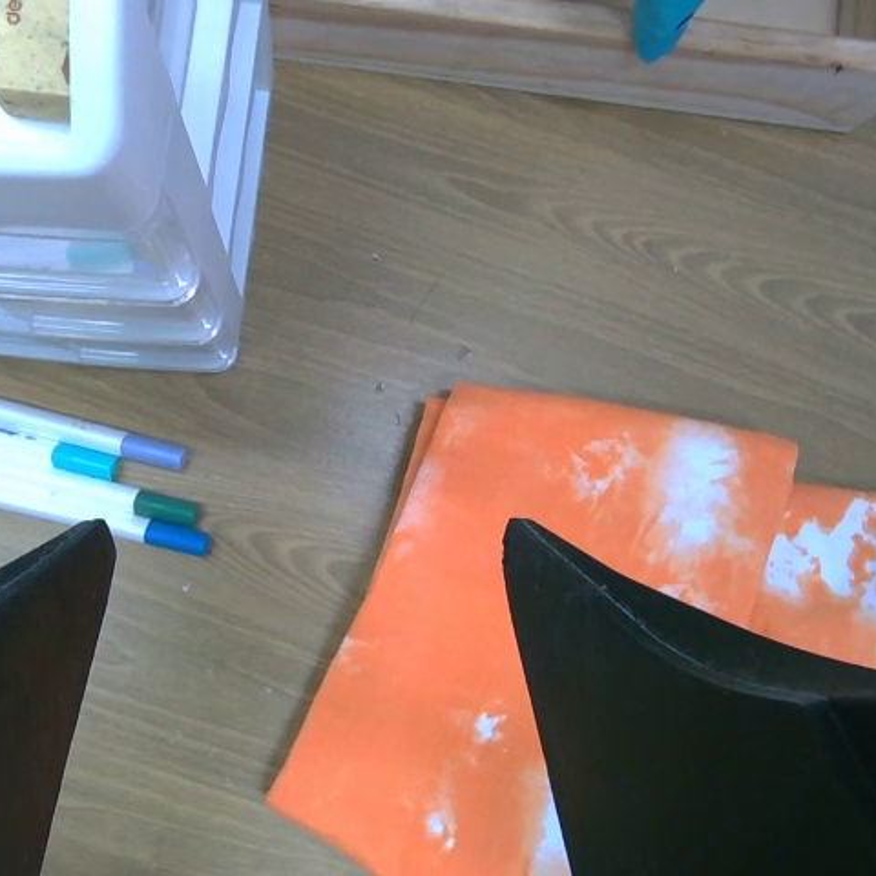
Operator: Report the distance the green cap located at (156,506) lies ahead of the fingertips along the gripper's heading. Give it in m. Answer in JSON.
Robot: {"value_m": 0.120}
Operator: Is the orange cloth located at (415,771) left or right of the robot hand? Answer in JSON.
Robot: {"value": "right"}
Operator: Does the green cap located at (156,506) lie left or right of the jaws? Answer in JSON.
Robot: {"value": "left"}
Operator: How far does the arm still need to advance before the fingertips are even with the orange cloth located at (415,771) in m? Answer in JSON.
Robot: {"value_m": 0.016}
